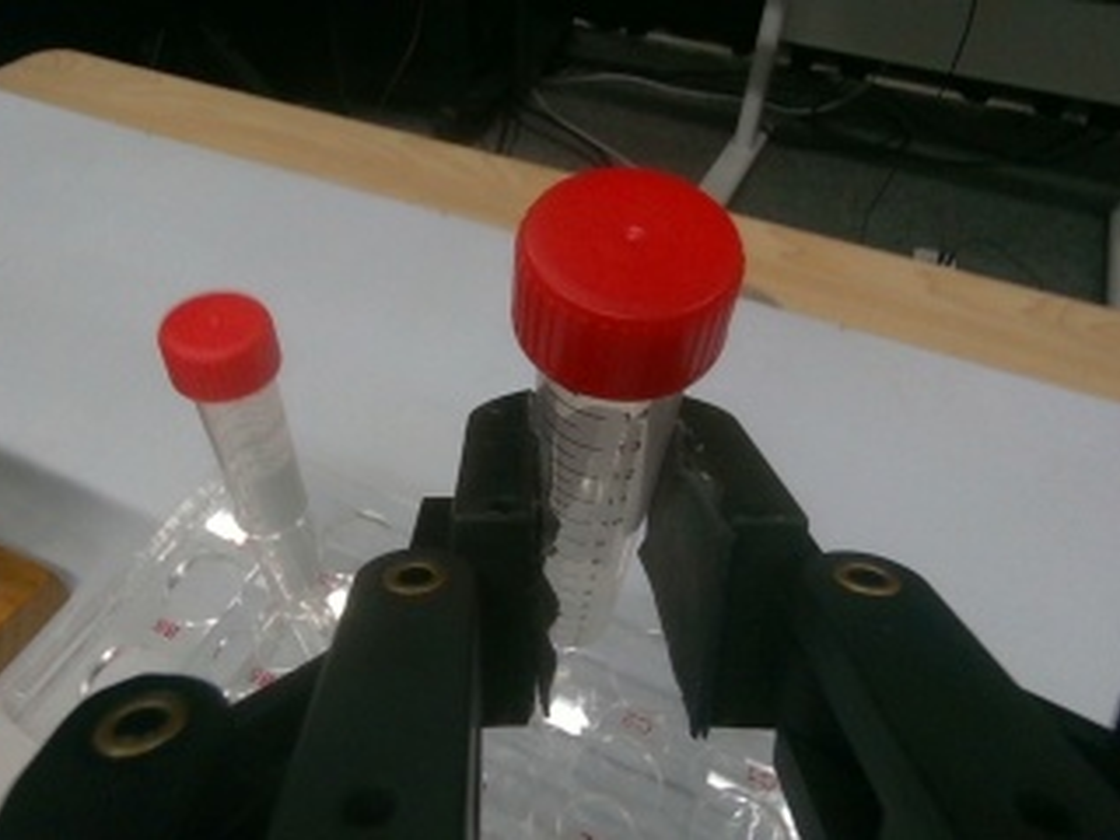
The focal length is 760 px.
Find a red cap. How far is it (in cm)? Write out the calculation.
Position in the image: (218, 344)
Edges: (165, 364), (272, 329)
Size in the image = √((272 − 165)² + (364 − 329)²) = 113 px
Actual size ≈ 2.0 cm
Distance = focal length × actual size ÷ size in the image = 760 × 2.0 ÷ 113 = 13.5 cm
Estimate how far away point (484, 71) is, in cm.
158.8
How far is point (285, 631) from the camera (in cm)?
16.0
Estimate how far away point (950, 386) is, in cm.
30.9
